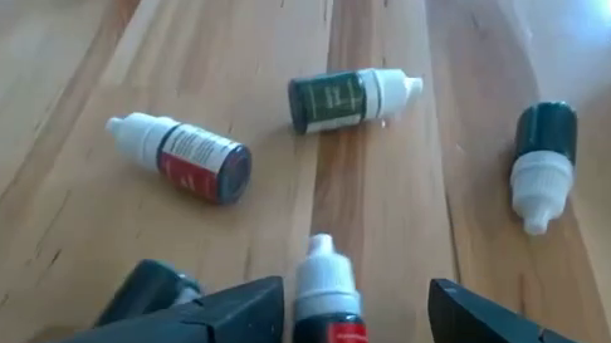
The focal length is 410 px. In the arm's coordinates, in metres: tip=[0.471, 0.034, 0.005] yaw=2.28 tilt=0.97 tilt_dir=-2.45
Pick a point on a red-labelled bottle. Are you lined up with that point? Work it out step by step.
Red-labelled bottle: pixel (331, 339)
Going straight down, the gripper lands at: (361, 295)
Offset right in the picture: about -0.009 m
Offset up in the picture: about -0.013 m
Picture right, in the arm's axes = (cos(yaw), sin(yaw)) = (cos(2.28), sin(2.28)) = (-0.651, 0.759)
Picture up, in the arm's axes = (-sin(yaw), cos(yaw)) = (-0.759, -0.651)
Move = offset right * picture right + offset up * picture up = -0.009 * (-0.651, 0.759) + (-0.013) * (-0.759, -0.651) = (0.016, 0.002) m
Target = tip + move = (0.471, 0.034) + (0.016, 0.002) = (0.487, 0.036) m
Distance to move = sqrt(0.016^2 + 0.002^2) = 0.016 m
Lined up (within 0.02 m)? 0.016 < 0.02, so yes
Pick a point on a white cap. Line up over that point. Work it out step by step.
White cap: pixel (541, 162)
Going straight down, the gripper lands at: (361, 295)
Offset right in the picture: about 0.058 m
Offset up in the picture: about 0.043 m
Picture right, in the arm's axes = (cos(yaw), sin(yaw)) = (cos(2.28), sin(2.28)) = (-0.651, 0.759)
Picture up, in the arm's axes = (-sin(yaw), cos(yaw)) = (-0.759, -0.651)
Move = offset right * picture right + offset up * picture up = 0.058 * (-0.651, 0.759) + 0.043 * (-0.759, -0.651) = (-0.070, 0.016) m
Target = tip + move = (0.471, 0.034) + (-0.070, 0.016) = (0.401, 0.050) m
Distance to move = sqrt((-0.070)^2 + 0.016^2) = 0.072 m
Lined up already (within 0.02 m)? 0.072 >= 0.02, so no
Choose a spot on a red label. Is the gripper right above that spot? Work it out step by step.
Red label: pixel (184, 153)
Going straight down, the gripper lands at: (361, 295)
Offset right in the picture: about -0.053 m
Offset up in the picture: about 0.040 m
Picture right, in the arm's axes = (cos(yaw), sin(yaw)) = (cos(2.28), sin(2.28)) = (-0.651, 0.759)
Picture up, in the arm's axes = (-sin(yaw), cos(yaw)) = (-0.759, -0.651)
Move = offset right * picture right + offset up * picture up = -0.053 * (-0.651, 0.759) + 0.040 * (-0.759, -0.651) = (0.004, -0.066) m
Target = tip + move = (0.471, 0.034) + (0.004, -0.066) = (0.475, -0.032) m
Distance to move = sqrt(0.004^2 + (-0.066)^2) = 0.066 m
Lined up (within 0.02 m)? 0.066 >= 0.02, so no
